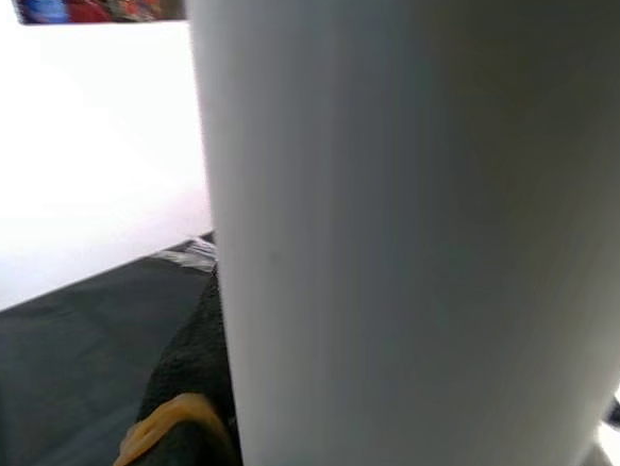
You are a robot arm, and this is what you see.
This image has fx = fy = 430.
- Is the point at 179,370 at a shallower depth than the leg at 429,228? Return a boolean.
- false
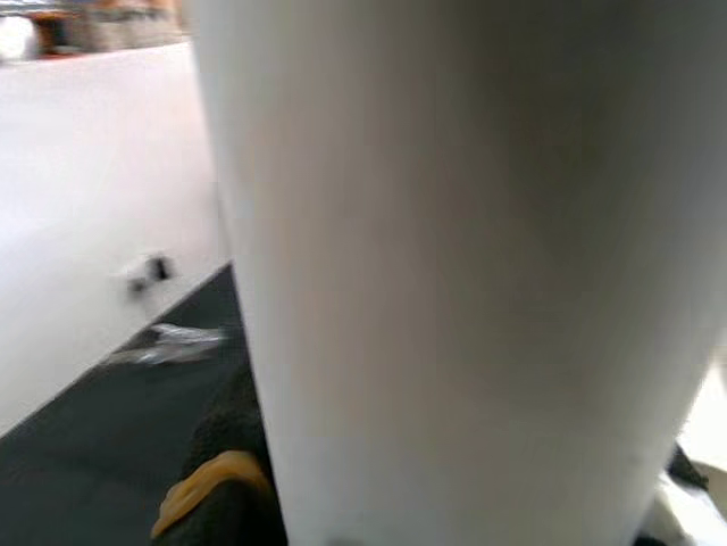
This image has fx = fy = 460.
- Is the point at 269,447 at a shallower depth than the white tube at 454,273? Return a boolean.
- false
